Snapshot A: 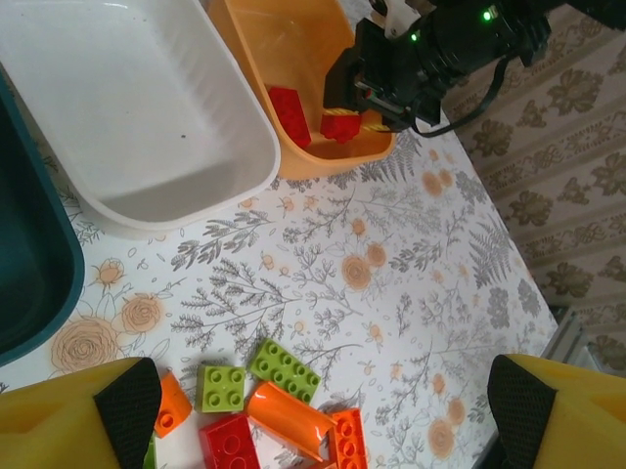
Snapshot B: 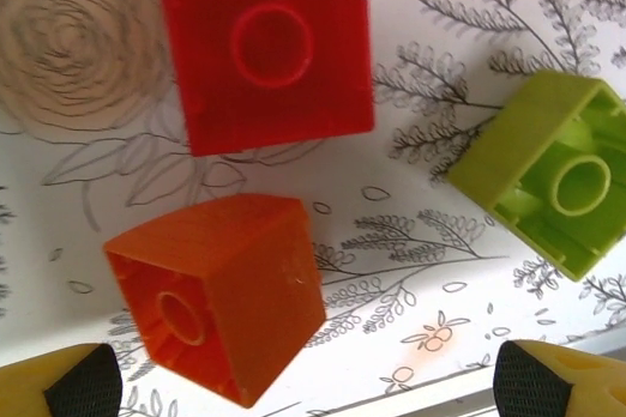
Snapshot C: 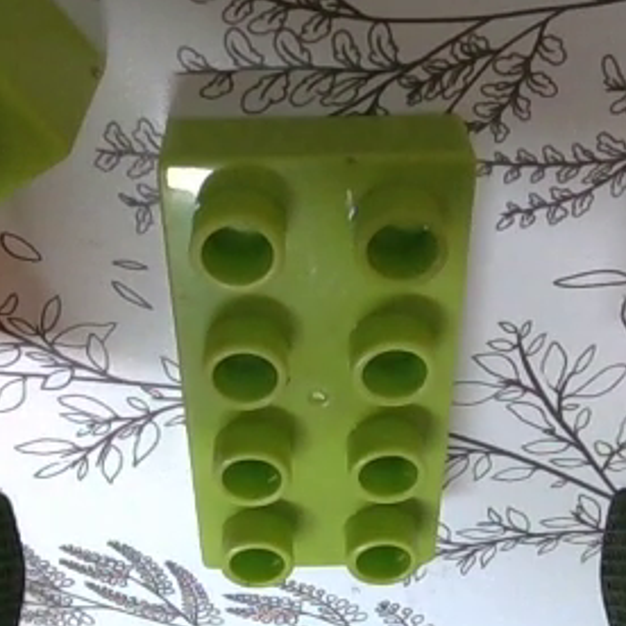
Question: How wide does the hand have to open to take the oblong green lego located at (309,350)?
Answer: about 3.1 cm

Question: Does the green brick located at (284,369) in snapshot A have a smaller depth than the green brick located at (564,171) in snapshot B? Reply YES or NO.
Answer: NO

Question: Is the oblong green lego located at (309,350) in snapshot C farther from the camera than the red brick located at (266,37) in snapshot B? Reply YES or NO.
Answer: YES

